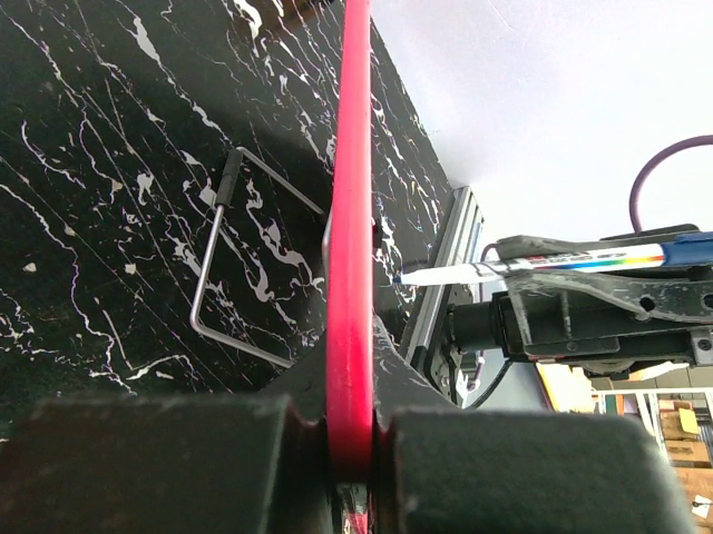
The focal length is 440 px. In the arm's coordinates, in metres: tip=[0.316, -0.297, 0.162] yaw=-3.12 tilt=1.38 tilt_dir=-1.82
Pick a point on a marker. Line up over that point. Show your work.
Marker: at (692, 249)
Where the gripper would land: (124, 366)
Gap right in the image: about 0.125 m
Gap up in the image: about 0.048 m
Image right, in the arm's axes = (cos(yaw), sin(yaw)) = (cos(-3.12), sin(-3.12)) = (-1.000, -0.022)
Image up, in the arm's axes = (-sin(yaw), cos(yaw)) = (0.022, -1.000)
Move = gap right * image right + gap up * image up = 0.125 * (-1.000, -0.022) + 0.048 * (0.022, -1.000) = (-0.124, -0.051) m
New position = tip + move = (0.316, -0.297) + (-0.124, -0.051) = (0.192, -0.348) m
Distance to move = sqrt((-0.124)^2 + (-0.051)^2) = 0.134 m
Lined up before the move (within 0.02 m)? 0.134 >= 0.02, so no
